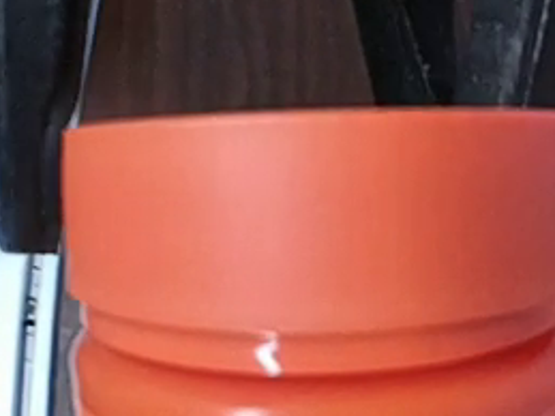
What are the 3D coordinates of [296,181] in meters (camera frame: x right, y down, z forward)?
(0.001, -0.002, 0.050)

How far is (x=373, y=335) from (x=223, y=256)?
0.012 meters

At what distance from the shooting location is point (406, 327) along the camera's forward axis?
0.051 metres

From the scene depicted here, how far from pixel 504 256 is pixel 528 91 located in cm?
4.1

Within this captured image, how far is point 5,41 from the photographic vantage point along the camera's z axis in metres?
0.063

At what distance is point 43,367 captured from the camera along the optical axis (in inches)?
13.98

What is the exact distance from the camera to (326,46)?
0.438 metres

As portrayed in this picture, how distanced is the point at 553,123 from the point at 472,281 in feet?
0.054

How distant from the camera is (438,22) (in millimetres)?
118

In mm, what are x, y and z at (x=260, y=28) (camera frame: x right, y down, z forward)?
(-11, -110, 442)

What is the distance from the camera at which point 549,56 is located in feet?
0.284

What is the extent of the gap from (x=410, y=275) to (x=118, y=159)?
2.4 centimetres

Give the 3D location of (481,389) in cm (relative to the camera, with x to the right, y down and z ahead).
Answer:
(1.6, 1.4, 5.4)

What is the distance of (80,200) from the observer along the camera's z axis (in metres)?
0.062

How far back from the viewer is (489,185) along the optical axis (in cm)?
5.3

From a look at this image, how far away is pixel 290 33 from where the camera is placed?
0.441 m

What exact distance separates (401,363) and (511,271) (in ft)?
0.038
